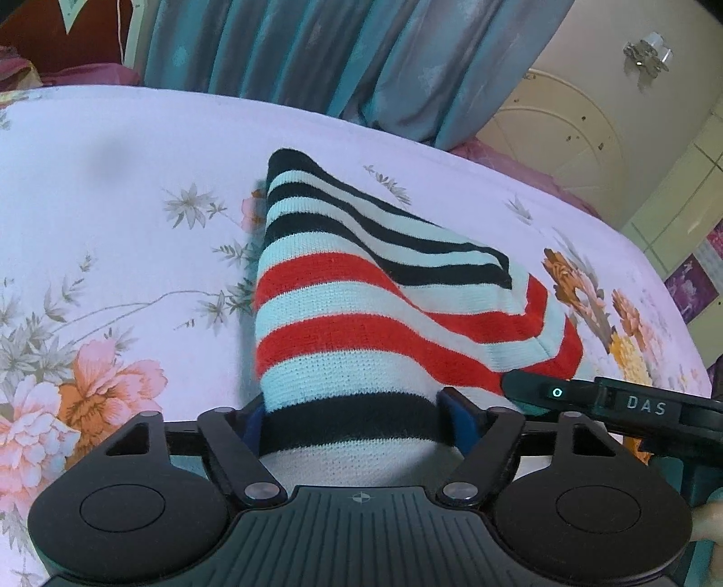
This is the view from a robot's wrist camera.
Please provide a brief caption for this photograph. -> Striped knit fabric on floral sheet
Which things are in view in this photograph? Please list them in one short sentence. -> A gripper, a striped knit item, a floral sheet, a curtain and a wall are in view.
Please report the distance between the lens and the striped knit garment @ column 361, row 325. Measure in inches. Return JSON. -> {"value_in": 5.3}
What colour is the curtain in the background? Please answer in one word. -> Blue
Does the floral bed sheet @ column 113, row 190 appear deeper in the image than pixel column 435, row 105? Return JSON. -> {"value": false}
